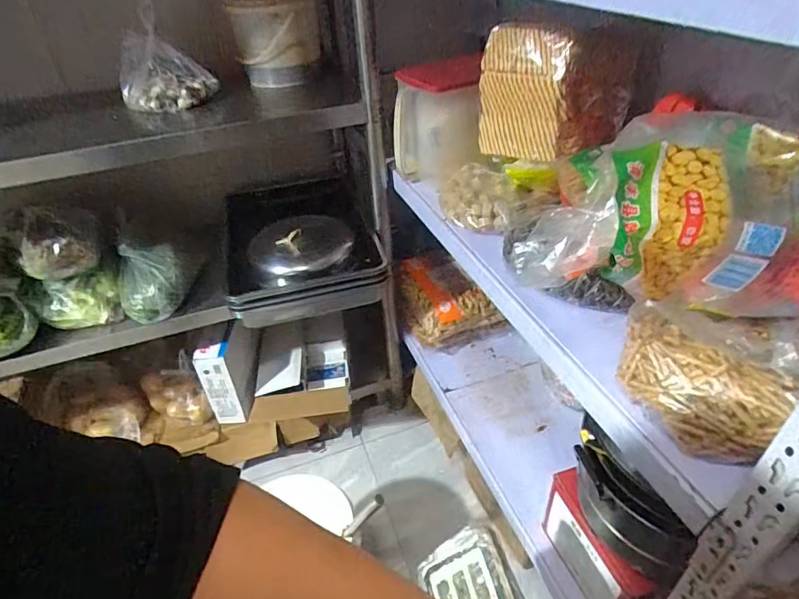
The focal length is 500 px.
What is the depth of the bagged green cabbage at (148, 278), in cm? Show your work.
Edge pixels: (152, 245), (152, 323)
Actual size ≈ 19.9 cm
Apparent size = 323 - 245 = 78 px
Distance from the camera = focal length * actual size / apparent size = 500 * 19.9 / 78 = 127.6 cm
